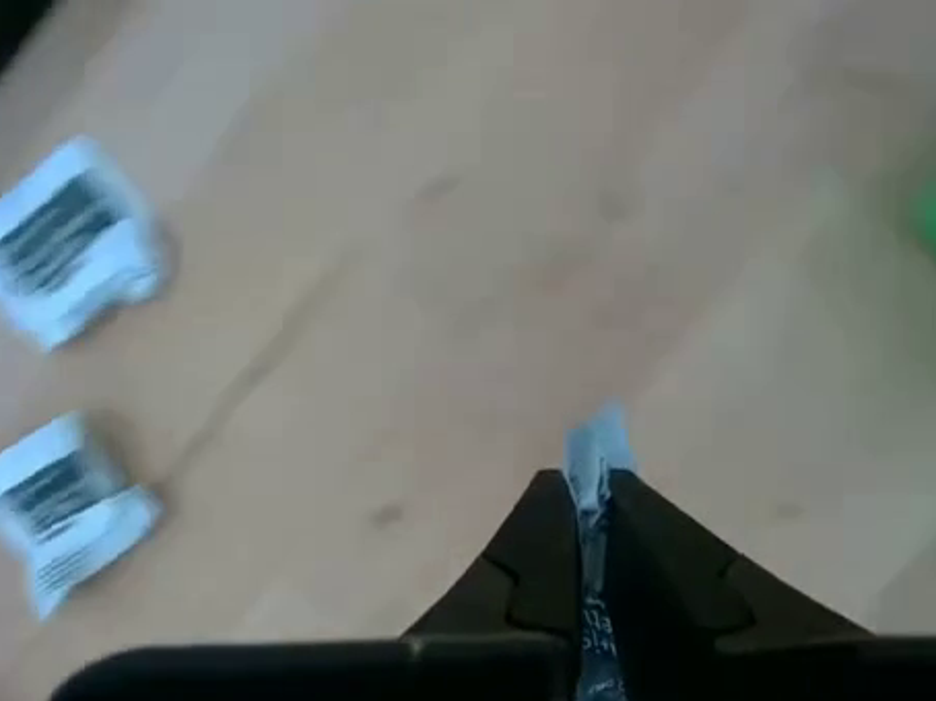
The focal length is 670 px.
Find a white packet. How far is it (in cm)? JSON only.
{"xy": [52, 254], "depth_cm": 19.5}
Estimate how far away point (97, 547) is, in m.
0.194
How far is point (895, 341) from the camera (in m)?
0.188
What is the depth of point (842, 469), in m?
0.189
